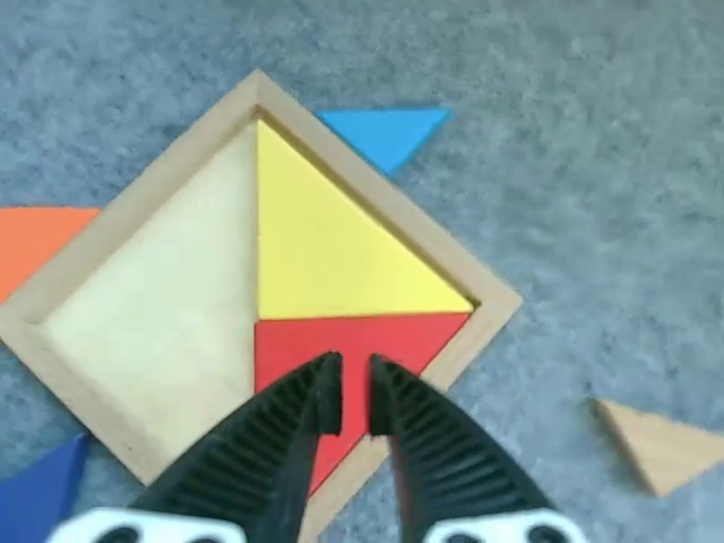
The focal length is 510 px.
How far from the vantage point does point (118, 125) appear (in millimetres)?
175

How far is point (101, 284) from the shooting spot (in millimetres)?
166

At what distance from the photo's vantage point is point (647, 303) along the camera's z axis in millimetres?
172

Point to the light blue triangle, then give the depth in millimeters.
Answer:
(385,130), 173 millimeters

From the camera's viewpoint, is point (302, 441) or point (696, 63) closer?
point (302, 441)

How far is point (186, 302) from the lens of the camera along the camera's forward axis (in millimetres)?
165

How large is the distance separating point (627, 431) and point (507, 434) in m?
0.036

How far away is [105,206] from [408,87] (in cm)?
11.0

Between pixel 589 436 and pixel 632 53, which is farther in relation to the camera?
pixel 632 53

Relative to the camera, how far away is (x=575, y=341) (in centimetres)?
17.0

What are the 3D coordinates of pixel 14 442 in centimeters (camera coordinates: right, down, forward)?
(-11.4, 5.4, 16.0)

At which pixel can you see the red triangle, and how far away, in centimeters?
(282, 345), 15.8 centimeters

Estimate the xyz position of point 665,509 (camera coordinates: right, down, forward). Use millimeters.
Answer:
(92, 75, 161)

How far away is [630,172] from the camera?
18.1 cm

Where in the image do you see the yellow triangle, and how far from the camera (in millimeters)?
(327,242), 164 millimeters

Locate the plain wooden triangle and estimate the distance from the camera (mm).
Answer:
[662, 447], 156 mm

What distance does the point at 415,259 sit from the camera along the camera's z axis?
164mm

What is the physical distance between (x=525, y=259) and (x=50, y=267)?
0.503 feet

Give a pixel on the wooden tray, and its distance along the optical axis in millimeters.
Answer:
(136, 204), 168 millimeters

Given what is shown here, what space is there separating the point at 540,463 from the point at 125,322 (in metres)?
0.140

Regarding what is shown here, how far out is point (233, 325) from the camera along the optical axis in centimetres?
16.4
